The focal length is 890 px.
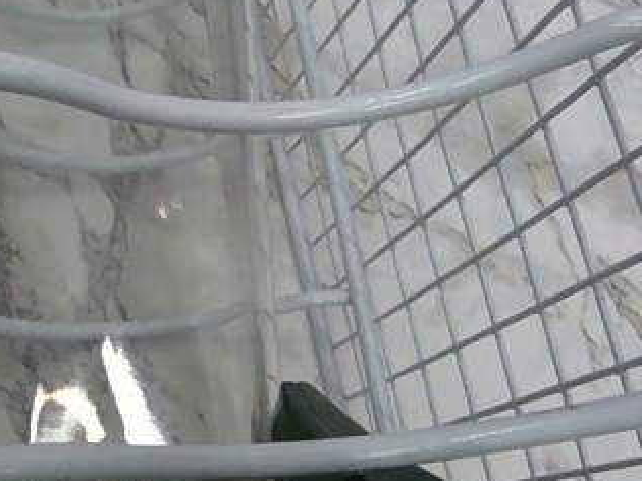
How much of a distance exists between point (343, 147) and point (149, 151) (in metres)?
0.112

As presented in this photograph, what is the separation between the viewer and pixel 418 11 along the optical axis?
266 millimetres

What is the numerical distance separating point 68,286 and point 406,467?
0.168 ft

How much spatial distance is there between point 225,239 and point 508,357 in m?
0.122

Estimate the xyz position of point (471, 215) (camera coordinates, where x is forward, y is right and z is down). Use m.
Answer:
(0.246, 0.038, -0.006)

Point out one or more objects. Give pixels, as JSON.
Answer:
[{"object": "clear glass wine bottle", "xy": [88, 263]}]

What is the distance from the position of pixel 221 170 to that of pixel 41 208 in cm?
2.8

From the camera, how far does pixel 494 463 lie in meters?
0.220

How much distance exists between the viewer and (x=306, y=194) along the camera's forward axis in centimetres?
22.7

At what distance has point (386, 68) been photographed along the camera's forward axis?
9.97 inches

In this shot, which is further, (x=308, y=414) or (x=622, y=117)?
(x=622, y=117)

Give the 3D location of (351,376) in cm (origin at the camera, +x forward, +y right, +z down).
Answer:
(21.4, 0.6, 3.2)

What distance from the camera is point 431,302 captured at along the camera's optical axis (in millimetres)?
231

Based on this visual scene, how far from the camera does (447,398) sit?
0.223 m

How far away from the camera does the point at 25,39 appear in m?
0.134

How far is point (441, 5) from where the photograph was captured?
0.886ft
